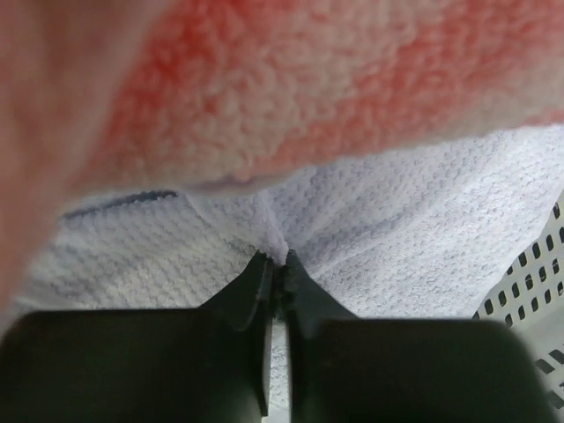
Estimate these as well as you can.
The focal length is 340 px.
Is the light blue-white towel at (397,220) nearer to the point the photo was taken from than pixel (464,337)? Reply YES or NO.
NO
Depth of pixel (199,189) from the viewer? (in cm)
The camera is 11.8 cm from pixel (199,189).
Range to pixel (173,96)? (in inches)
Somewhere near 3.9 in.
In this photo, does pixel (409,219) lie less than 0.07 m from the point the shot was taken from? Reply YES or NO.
NO
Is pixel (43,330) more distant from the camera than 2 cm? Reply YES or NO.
YES
